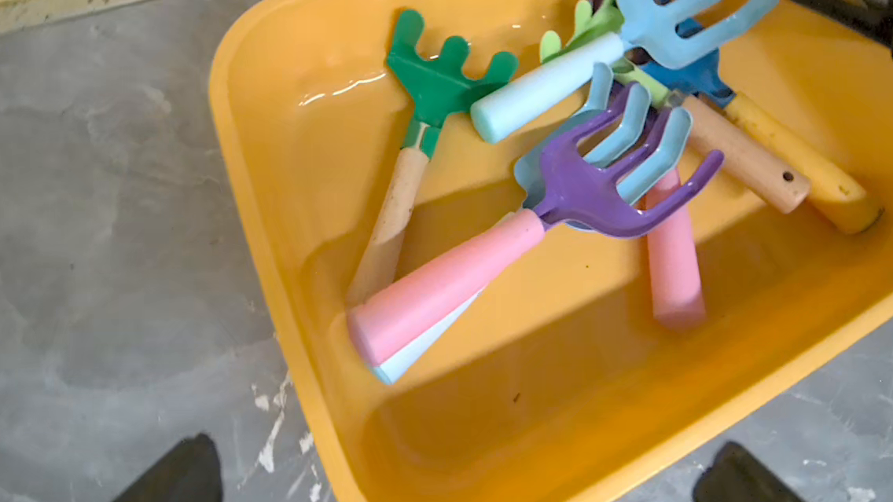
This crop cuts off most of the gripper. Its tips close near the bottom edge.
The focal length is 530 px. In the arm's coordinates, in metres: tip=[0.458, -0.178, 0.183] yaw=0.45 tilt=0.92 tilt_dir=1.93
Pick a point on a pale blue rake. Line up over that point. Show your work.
Pale blue rake: at (671, 16)
Where the gripper would land: (407, 454)
Gap right in the image: about 0.154 m
Gap up in the image: about 0.230 m
Image right, in the arm's axes = (cos(yaw), sin(yaw)) = (cos(0.45), sin(0.45)) = (0.900, 0.435)
Image up, in the arm's axes = (-sin(yaw), cos(yaw)) = (-0.435, 0.900)
Move = gap right * image right + gap up * image up = 0.154 * (0.900, 0.435) + 0.230 * (-0.435, 0.900) = (0.039, 0.274) m
New position = tip + move = (0.458, -0.178) + (0.039, 0.274) = (0.497, 0.096) m
Distance to move = sqrt(0.039^2 + 0.274^2) = 0.277 m
Lined up to begin with (within 0.02 m)? 0.277 >= 0.02, so no
